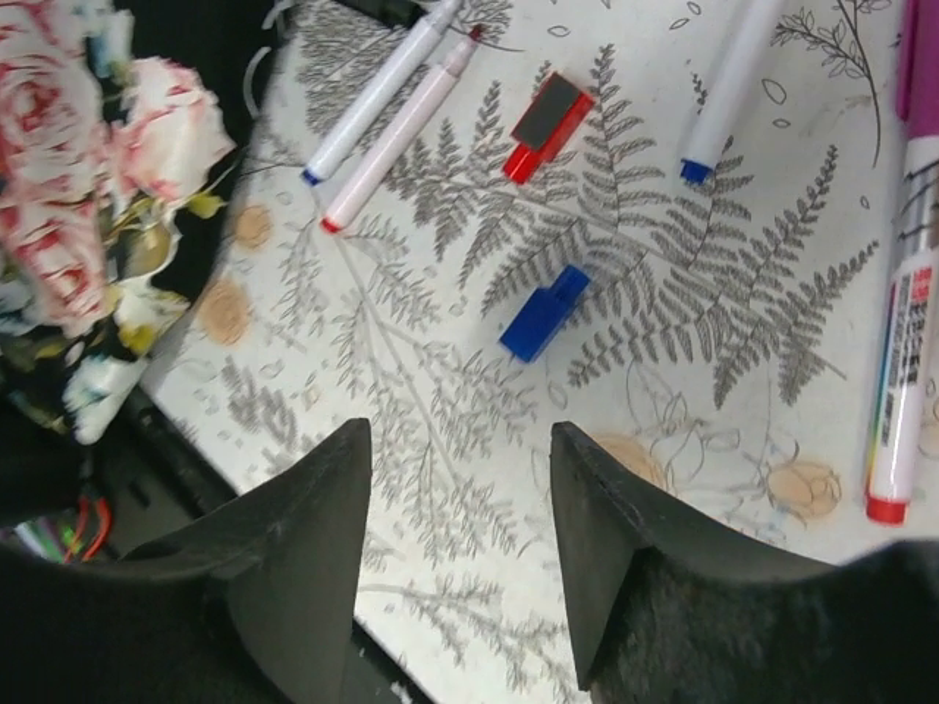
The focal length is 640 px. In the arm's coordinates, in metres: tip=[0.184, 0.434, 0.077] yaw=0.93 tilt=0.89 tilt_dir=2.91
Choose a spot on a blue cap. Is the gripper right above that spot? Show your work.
Blue cap: at (546, 311)
Going straight down, the gripper lands at: (554, 394)
Error right in the image ≈ 0.000 m
Error up in the image ≈ 0.028 m
Image right, in the arm's axes = (cos(yaw), sin(yaw)) = (cos(0.93), sin(0.93)) = (0.598, 0.802)
Image up, in the arm's axes = (-sin(yaw), cos(yaw)) = (-0.802, 0.598)
Move = error right · image right + error up · image up = 0.000 · (0.598, 0.802) + 0.028 · (-0.802, 0.598) = (-0.022, 0.017) m
Goal = tip + move = (0.184, 0.434) + (-0.022, 0.017) = (0.162, 0.451) m
Length of the move = √((-0.022)² + 0.017²) = 0.028 m
Lined up (within 0.02 m)? 0.028 ≥ 0.02, so no
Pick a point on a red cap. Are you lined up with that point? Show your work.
Red cap: at (886, 512)
Going straight down, the gripper lands at: (554, 394)
Error right in the image ≈ 0.095 m
Error up in the image ≈ -0.024 m
Image right, in the arm's axes = (cos(yaw), sin(yaw)) = (cos(0.93), sin(0.93)) = (0.598, 0.802)
Image up, in the arm's axes = (-sin(yaw), cos(yaw)) = (-0.802, 0.598)
Move = error right · image right + error up · image up = 0.095 · (0.598, 0.802) + (-0.024) · (-0.802, 0.598) = (0.076, 0.062) m
Goal = tip + move = (0.184, 0.434) + (0.076, 0.062) = (0.260, 0.496) m
Length of the move = √(0.076² + 0.062²) = 0.098 m
Lined up (within 0.02 m)? 0.098 ≥ 0.02, so no
